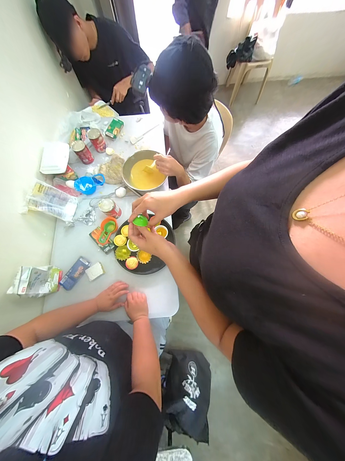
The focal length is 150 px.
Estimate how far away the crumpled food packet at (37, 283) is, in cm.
56.8
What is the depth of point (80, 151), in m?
0.764
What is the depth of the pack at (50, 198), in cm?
66.2
